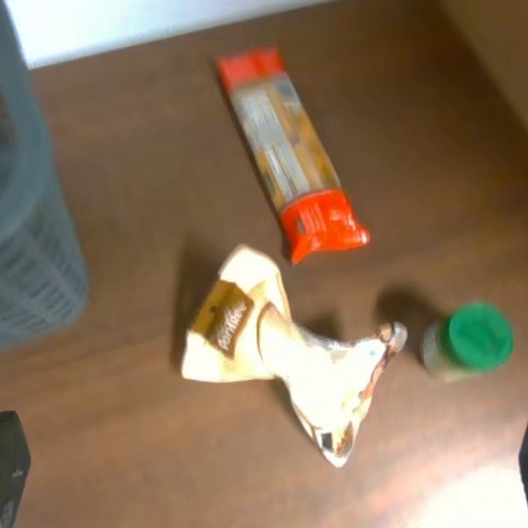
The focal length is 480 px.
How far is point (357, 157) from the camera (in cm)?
62.2
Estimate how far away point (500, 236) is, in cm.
59.7
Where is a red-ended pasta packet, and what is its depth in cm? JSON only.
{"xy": [323, 228], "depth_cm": 54.1}
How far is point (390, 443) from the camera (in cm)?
49.6
